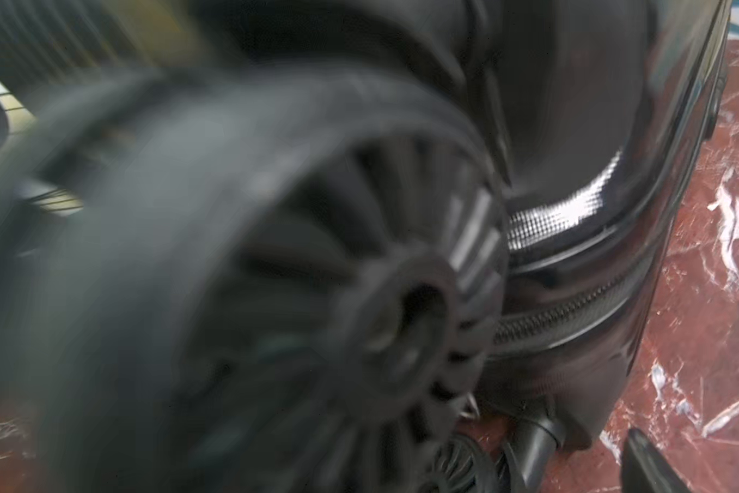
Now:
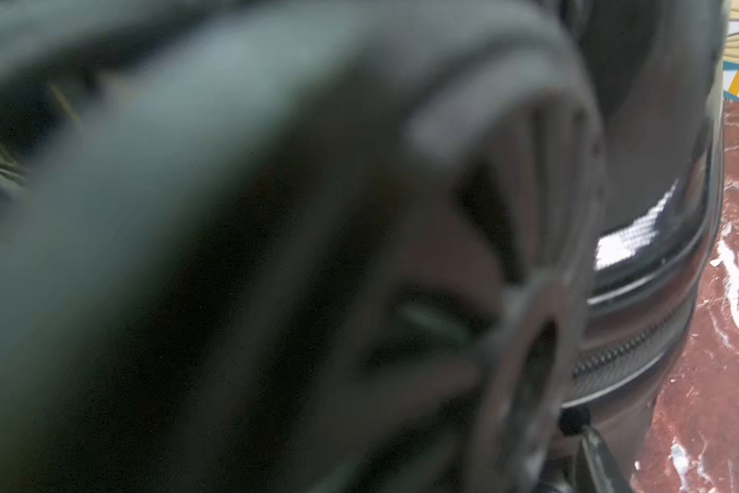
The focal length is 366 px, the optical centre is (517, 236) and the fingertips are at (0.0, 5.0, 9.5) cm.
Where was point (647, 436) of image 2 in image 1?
[631, 358]
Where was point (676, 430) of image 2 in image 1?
[657, 353]
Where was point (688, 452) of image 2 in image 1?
[666, 371]
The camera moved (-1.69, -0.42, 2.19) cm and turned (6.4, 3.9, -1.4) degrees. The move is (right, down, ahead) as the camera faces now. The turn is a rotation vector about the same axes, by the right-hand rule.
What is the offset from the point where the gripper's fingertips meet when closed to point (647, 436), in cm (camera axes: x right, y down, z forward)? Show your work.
Match in image 1: (631, 358)
Lens distortion: small
With the camera's turn undone = (631, 358) rotated by (-6.4, -3.9, 1.4) degrees = (605, 405)
Disparity in x = 605 − 647 = -42 px
Pixels from centre = 605 − 517 = 88 px
Depth = (focal length × move right − pixels from centre × move ahead) ÷ disparity = (366 × (-1.69) − 88 × 2.19) ÷ (-42) = (-618.54 − 192.72) ÷ (-42) = -811.26 ÷ (-42) = 19.3 cm
Right of the camera ≈ 6.8 cm
Down from the camera ≈ 9.9 cm
Offset = (right, down, depth) − fingertips = (6.8, 9.9, 19.3) − (0.0, 5.0, 9.5) = (6.8, 4.9, 9.8) cm
If I closed now, would that point be between the fingertips? no
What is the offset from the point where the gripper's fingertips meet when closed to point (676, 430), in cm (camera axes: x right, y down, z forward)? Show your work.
Match in image 1: (657, 353)
Lens distortion: small
With the camera's turn undone = (657, 353) rotated by (-6.4, -3.9, 1.4) degrees = (631, 400)
Disparity in x = 631 − 676 = -45 px
Pixels from centre = 631 − 517 = 114 px
Depth = (focal length × move right − pixels from centre × move ahead) ÷ disparity = (366 × (-1.69) − 114 × 2.19) ÷ (-45) = (-618.54 − 249.66) ÷ (-45) = -868.2 ÷ (-45) = 19.3 cm
Right of the camera ≈ 8.4 cm
Down from the camera ≈ 9.6 cm
Offset = (right, down, depth) − fingertips = (8.4, 9.6, 19.3) − (0.0, 5.0, 9.5) = (8.4, 4.6, 9.8) cm
If I closed now, would that point be between the fingertips? no
